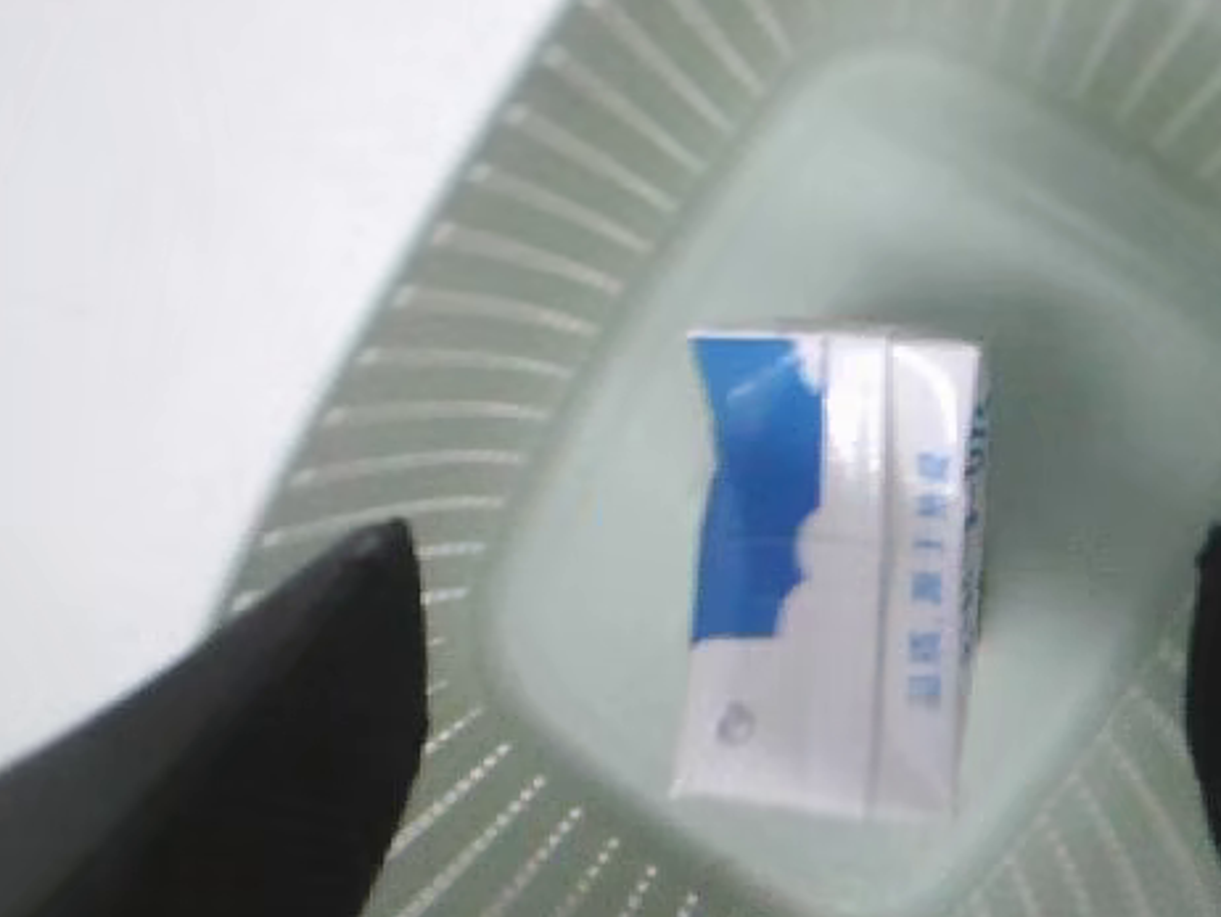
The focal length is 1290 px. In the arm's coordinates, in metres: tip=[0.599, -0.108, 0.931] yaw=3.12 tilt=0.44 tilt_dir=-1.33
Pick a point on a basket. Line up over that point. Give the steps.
Basket: at (915, 56)
Where the gripper would land: (879, 484)
Error right in the image ≈ 0.007 m
Error up in the image ≈ 0.087 m
Image right, in the arm's axes = (cos(yaw), sin(yaw)) = (cos(3.12), sin(3.12)) = (-1.000, 0.022)
Image up, in the arm's axes = (-sin(yaw), cos(yaw)) = (-0.022, -1.000)
Move = error right × image right + error up × image up = 0.007 × (-1.000, 0.022) + 0.087 × (-0.022, -1.000) = (-0.009, -0.087) m
Goal = tip + move = (0.599, -0.108) + (-0.009, -0.087) = (0.590, -0.195) m
Distance to move = √((-0.009)² + (-0.087)²) = 0.087 m
Lined up before the move (within 0.02 m)? 0.087 ≥ 0.02, so no
